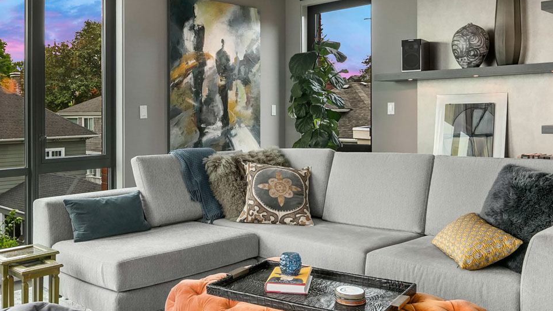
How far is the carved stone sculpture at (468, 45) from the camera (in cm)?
455.5
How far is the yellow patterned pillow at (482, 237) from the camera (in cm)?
262.1
